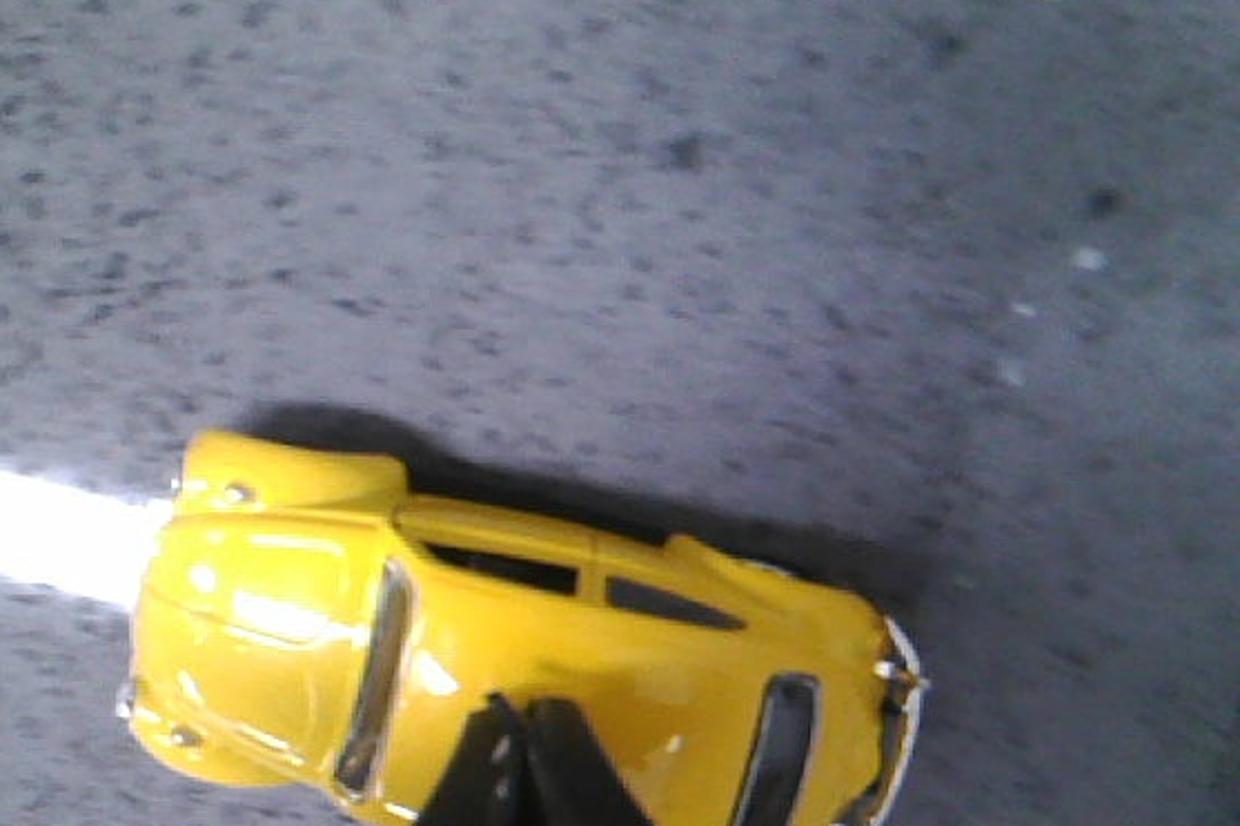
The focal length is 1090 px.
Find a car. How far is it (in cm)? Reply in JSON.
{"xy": [328, 615], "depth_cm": 12.7}
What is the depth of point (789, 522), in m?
0.154
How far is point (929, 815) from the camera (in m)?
0.160
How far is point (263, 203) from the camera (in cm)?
14.9
